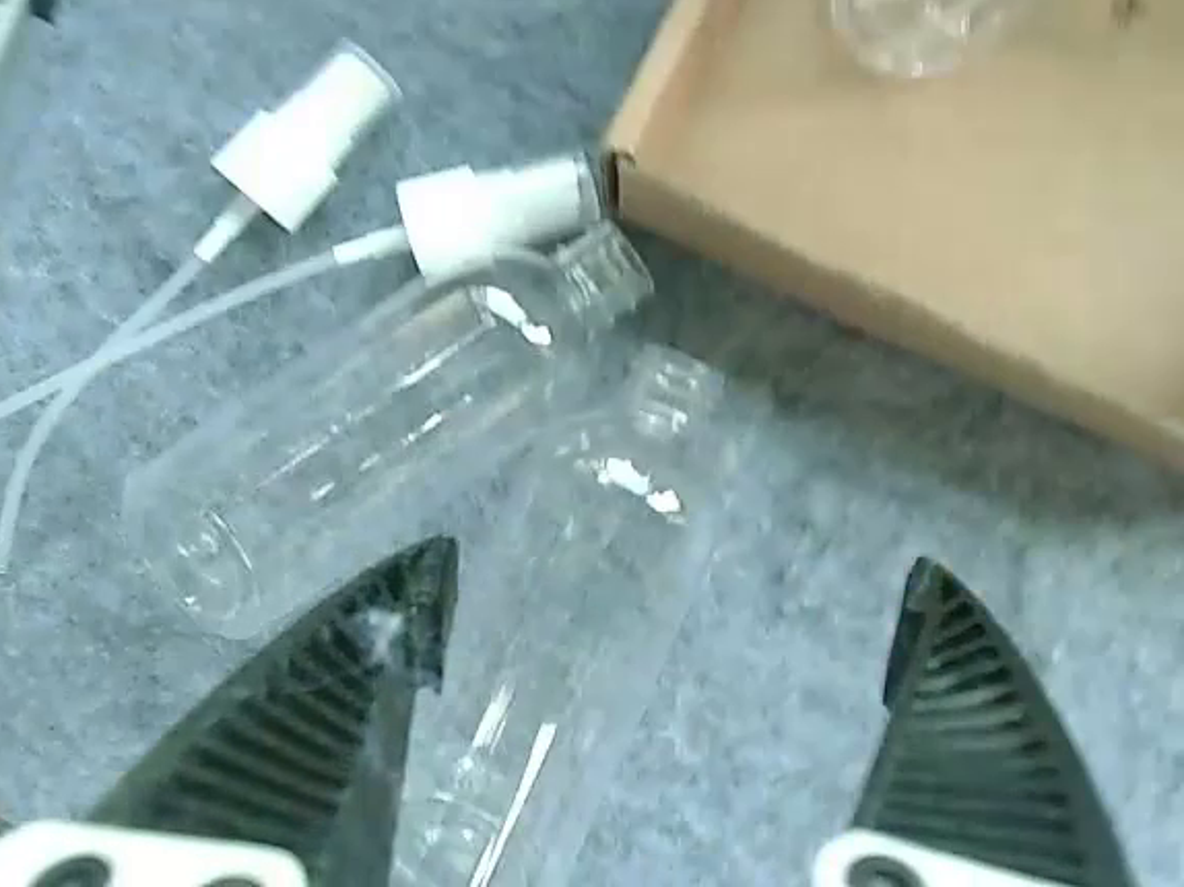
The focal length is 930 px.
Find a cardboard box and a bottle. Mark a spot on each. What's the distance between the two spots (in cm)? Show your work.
Cardboard box: at (984, 217), depth ≈ 20.0 cm
Bottle: at (250, 516), depth ≈ 21.2 cm
Offset in the image plane ≈ 17.4 cm
Depth offset = 21.2 - 20.0 = 1.2 cm
Straight-line distance = √(offset in the image plane² + depth offset²) = √(17.4² + 1.2²) = 17.4 cm
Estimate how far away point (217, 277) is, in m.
0.22
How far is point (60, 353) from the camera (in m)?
0.22
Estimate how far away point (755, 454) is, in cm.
20.2
